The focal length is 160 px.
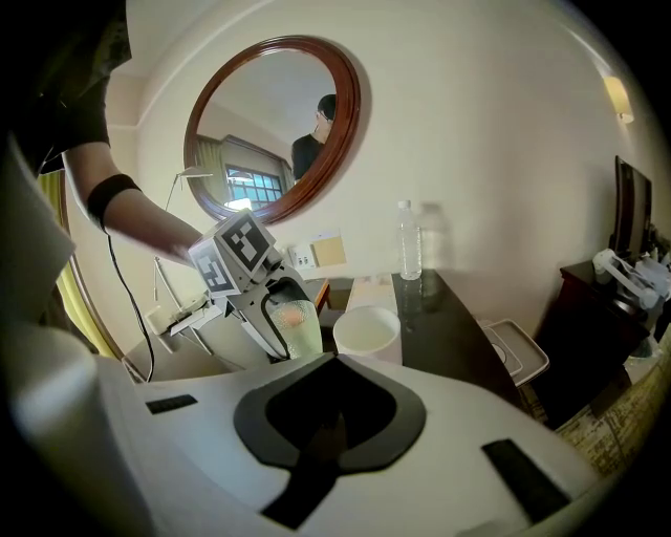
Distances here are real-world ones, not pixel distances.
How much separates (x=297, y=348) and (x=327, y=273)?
358 millimetres

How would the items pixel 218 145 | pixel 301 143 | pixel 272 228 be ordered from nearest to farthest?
1. pixel 301 143
2. pixel 272 228
3. pixel 218 145

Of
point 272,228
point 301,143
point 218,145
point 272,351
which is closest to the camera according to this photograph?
point 272,351

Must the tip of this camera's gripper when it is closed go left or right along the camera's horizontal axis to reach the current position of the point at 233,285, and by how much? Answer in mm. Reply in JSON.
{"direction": "left", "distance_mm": 101}

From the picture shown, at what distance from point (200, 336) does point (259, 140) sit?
2.185 ft

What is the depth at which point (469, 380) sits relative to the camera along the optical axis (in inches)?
6.05

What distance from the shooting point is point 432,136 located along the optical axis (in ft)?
1.068

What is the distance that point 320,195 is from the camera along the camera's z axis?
46.0 cm

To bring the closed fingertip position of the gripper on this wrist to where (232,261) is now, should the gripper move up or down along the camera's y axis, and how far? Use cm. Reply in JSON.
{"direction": "up", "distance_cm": 6.4}

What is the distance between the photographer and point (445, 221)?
411mm

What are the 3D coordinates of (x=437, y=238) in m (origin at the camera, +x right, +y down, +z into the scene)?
(0.306, -0.105, 0.435)

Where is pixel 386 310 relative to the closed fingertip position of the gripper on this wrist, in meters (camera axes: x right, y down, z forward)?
(0.071, -0.002, 0.097)

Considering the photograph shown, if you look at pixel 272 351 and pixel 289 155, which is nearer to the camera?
pixel 272 351

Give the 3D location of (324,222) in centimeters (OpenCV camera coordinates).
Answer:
(-4.4, -16.0, 49.2)

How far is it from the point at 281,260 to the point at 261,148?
492mm

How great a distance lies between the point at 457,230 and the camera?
0.411 meters

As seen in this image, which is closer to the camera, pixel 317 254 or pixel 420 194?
pixel 420 194

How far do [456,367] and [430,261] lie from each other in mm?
358

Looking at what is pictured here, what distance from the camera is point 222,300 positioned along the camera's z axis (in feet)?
0.550

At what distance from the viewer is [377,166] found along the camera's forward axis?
394 mm

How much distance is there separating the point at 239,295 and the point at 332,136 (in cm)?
46.3

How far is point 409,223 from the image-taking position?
1.261 feet

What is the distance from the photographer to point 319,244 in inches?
20.60

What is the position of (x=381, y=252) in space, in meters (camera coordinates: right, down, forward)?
(0.136, -0.065, 0.490)

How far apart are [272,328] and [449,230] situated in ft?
1.718

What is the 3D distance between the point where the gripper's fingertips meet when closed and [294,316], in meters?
0.154

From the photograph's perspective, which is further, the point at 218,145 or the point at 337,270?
the point at 218,145
